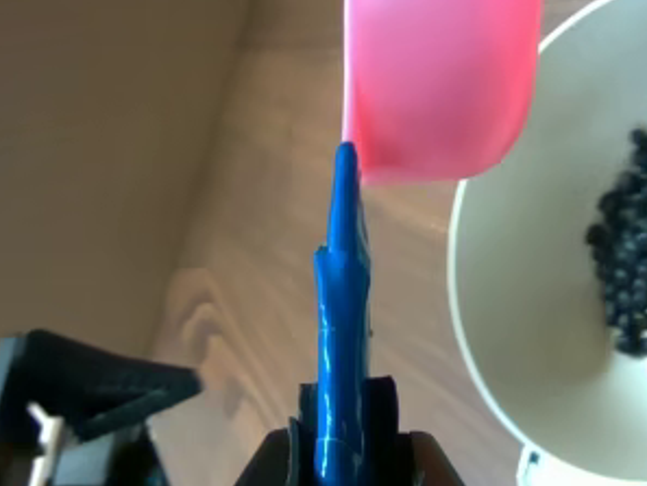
**By how much does the camera's distance to the surface at (x=35, y=249) exceed its distance to the surface at (x=536, y=171)? Use a full sentence.**
The depth of the surface at (x=35, y=249) exceeds that of the surface at (x=536, y=171) by 61.2 centimeters.

**what is distance of the surface at (x=188, y=77) to the camera
Use a full sentence.**
Seen from the camera, the surface at (x=188, y=77) lies at a depth of 92.2 centimeters.

**Pick the nearer of the surface at (x=11, y=44) and the surface at (x=408, y=51). Use a full sentence.**
Of the surface at (x=11, y=44) and the surface at (x=408, y=51), the shallower in depth is the surface at (x=408, y=51).

**I want to know how far the surface at (x=216, y=284) is from the camera. Use a full sentence.**
From the lens, the surface at (x=216, y=284) is about 84.0 centimeters away.

